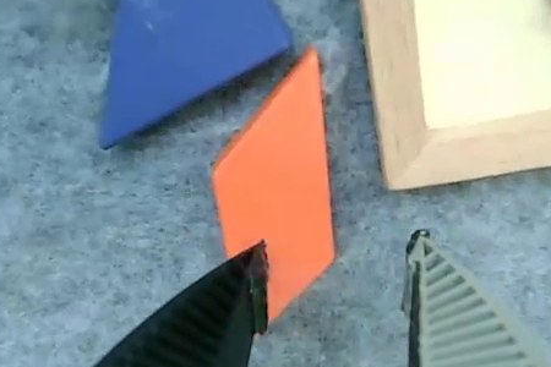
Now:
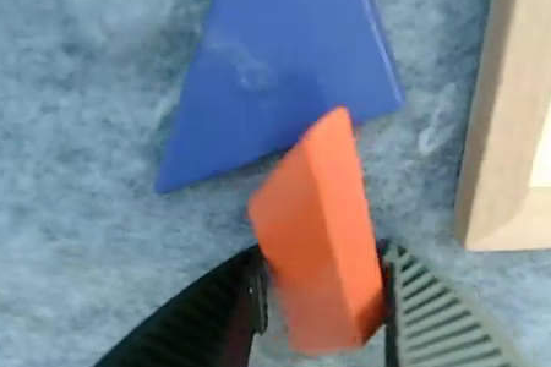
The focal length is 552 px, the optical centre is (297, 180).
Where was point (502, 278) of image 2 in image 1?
[441, 224]
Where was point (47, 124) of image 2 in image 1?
[18, 99]
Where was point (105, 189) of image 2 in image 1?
[69, 157]
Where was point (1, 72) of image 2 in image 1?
out of view
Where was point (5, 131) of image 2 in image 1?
out of view
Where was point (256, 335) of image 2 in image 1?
on the gripper
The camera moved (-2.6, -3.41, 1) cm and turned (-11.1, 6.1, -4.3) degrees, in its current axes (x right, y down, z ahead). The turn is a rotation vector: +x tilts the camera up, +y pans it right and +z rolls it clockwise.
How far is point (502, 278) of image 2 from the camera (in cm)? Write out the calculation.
Match in image 1: (441, 224)
Lens distortion: small
Corrected for the turn = (441, 224) rotated by (11.1, -6.1, 4.3) degrees = (380, 125)
Shift in y = 125 − 278 = -153 px
Pixels from centre = 125 − 180 = -55 px
Depth = (focal length × move down − pixels from centre × move ahead) / shift = (552 × (-3.41) − (-55) × 1) / (-153) = (-1882.32 − (-55)) / (-153) = -1827.32 / (-153) = 11.9 cm
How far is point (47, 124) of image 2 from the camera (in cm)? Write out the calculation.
Match in image 1: (18, 99)
Lens distortion: small
Corrected for the turn = (18, 99) rotated by (11.1, -6.1, 4.3) degrees = (-67, -50)
Shift in y = -50 − 124 = -174 px
Pixels from centre = -50 − 180 = -230 px
Depth = (focal length × move down − pixels from centre × move ahead) / shift = (552 × (-3.41) − (-230) × 1) / (-174) = (-1882.32 − (-230)) / (-174) = -1652.32 / (-174) = 9.5 cm
